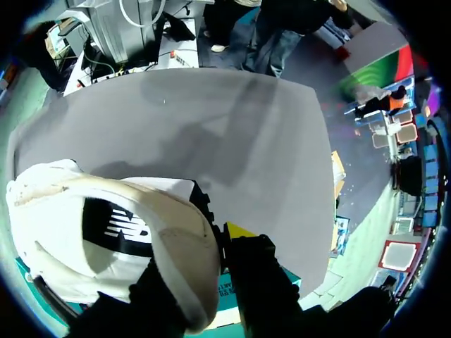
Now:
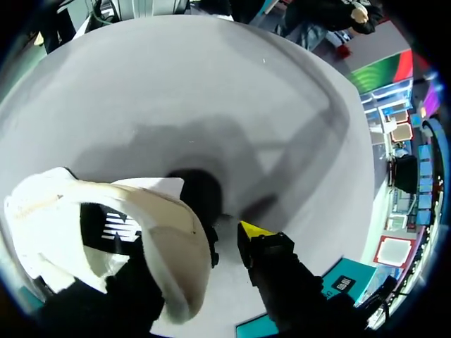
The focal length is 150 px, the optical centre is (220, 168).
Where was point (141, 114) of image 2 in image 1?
[100, 148]
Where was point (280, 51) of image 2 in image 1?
[186, 85]
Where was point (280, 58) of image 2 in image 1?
[183, 92]
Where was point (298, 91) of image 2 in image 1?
[190, 117]
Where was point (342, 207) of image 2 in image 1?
[245, 207]
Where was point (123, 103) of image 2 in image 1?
[94, 143]
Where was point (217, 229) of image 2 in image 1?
hidden
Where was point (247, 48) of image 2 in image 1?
[155, 96]
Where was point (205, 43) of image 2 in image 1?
[130, 101]
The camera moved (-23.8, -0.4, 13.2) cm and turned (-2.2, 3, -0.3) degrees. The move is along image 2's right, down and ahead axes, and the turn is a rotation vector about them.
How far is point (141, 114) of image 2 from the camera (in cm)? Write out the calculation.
Same point in image 1: (100, 148)
Lens distortion: too large to triangulate
Depth by eye ≈ 14.1 cm
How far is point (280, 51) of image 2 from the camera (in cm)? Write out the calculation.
Same point in image 1: (186, 85)
Lens distortion: too large to triangulate
Depth by eye ≈ 22.0 cm
